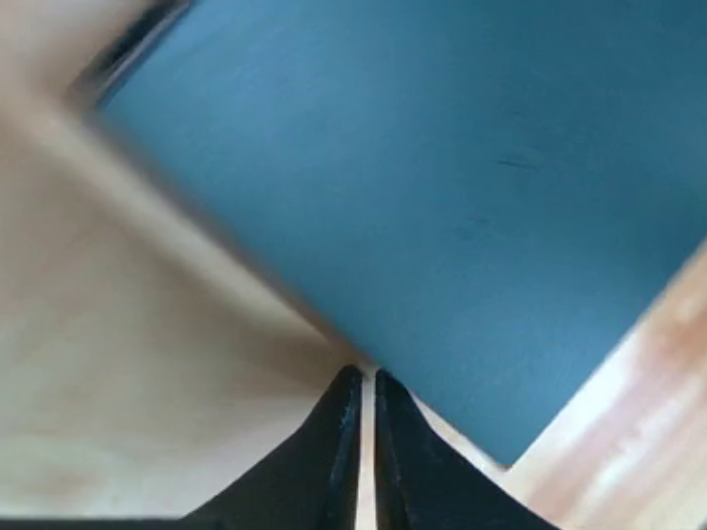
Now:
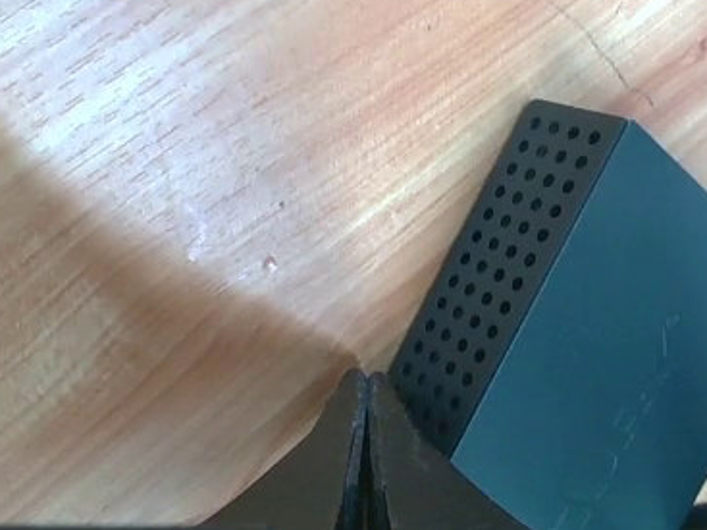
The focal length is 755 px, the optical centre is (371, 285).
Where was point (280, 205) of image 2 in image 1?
out of view
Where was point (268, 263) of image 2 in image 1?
out of view
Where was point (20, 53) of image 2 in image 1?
out of view
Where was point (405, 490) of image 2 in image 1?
on the gripper
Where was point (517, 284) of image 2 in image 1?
out of view
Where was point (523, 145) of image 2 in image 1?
out of view
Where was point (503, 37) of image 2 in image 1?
out of view
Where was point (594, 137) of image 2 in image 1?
out of view
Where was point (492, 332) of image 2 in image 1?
out of view
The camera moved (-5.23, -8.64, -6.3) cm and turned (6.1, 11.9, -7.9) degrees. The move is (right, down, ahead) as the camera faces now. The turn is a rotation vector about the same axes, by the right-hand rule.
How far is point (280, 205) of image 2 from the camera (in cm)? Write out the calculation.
Same point in image 1: out of view, so can't triangulate
Estimated depth ~ 12.9 cm
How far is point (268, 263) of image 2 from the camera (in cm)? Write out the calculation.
Same point in image 1: out of view, so can't triangulate
Estimated depth ~ 13.1 cm
